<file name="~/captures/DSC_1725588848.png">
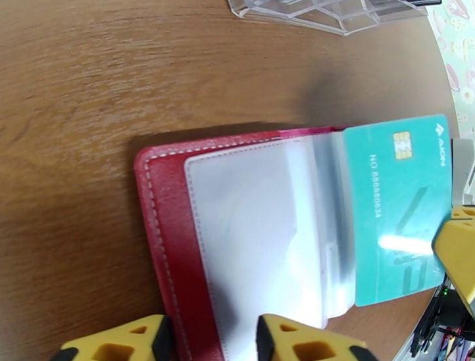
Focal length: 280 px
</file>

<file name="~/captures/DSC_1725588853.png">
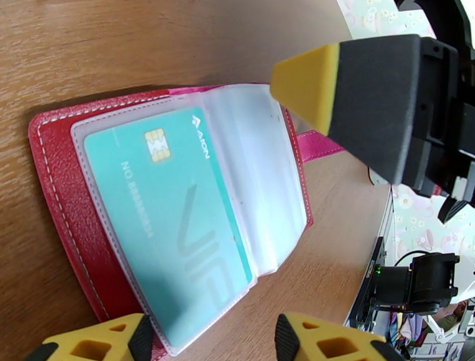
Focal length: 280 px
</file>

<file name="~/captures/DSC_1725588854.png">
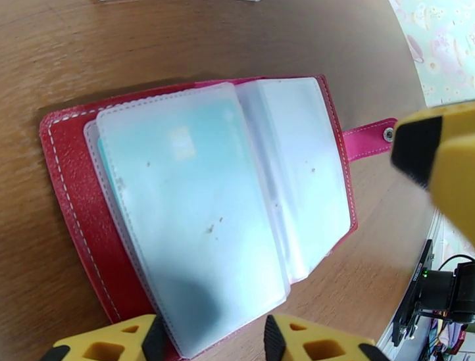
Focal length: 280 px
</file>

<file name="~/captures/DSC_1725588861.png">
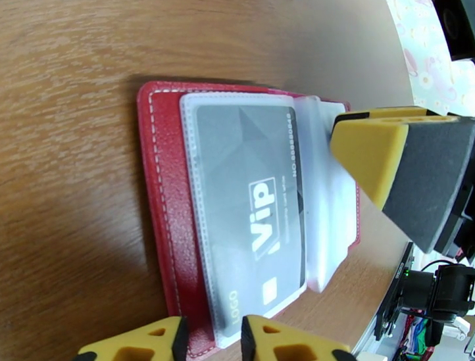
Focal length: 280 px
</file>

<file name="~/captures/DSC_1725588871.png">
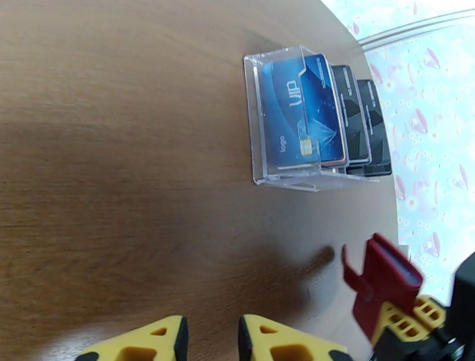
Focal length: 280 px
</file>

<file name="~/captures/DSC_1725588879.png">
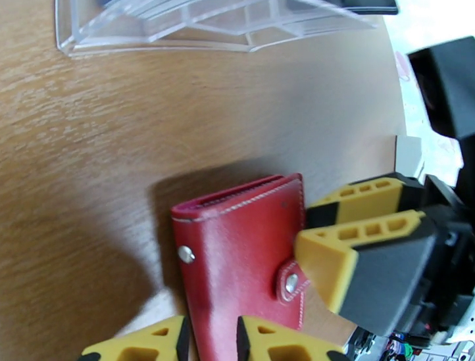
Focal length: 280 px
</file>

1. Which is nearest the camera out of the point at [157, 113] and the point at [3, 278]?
point at [3, 278]
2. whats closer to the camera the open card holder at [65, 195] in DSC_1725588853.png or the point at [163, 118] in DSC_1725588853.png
open card holder at [65, 195] in DSC_1725588853.png
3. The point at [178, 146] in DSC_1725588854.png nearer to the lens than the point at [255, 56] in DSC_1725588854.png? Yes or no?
yes
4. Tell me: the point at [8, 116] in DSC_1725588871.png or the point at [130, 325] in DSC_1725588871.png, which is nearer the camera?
point at [8, 116] in DSC_1725588871.png
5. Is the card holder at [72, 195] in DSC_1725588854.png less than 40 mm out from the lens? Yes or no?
no
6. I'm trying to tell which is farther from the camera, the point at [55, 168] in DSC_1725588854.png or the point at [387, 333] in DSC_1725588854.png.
point at [387, 333] in DSC_1725588854.png
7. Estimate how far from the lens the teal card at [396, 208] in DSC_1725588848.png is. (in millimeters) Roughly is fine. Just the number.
103
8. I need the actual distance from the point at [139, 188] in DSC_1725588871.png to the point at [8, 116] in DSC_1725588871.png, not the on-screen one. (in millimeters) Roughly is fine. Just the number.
76
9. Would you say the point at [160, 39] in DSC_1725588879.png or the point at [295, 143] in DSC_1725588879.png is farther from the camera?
point at [295, 143] in DSC_1725588879.png
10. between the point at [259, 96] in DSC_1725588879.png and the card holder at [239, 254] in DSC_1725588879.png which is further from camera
point at [259, 96] in DSC_1725588879.png
